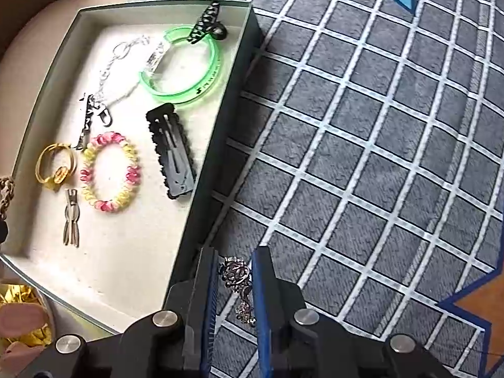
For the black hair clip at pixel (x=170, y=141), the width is 2.8 centimeters.
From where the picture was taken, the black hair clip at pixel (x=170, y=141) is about 26.2 centimeters away.
